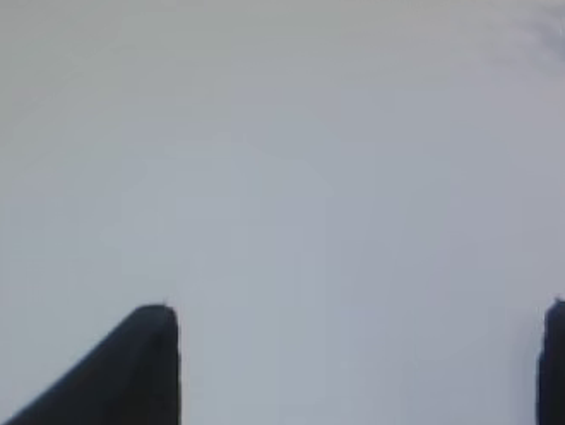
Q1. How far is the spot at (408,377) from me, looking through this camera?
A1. 356 millimetres.

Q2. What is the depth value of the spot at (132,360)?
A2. 103 millimetres.

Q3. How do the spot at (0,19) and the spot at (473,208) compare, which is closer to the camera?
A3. The spot at (473,208).

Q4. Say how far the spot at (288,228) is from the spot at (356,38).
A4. 128 millimetres.

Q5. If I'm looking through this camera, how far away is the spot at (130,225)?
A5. 426 millimetres.

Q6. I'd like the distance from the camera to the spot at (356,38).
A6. 468 millimetres.

